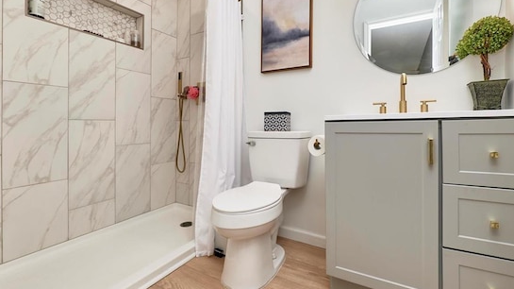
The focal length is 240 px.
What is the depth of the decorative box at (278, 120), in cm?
168.4
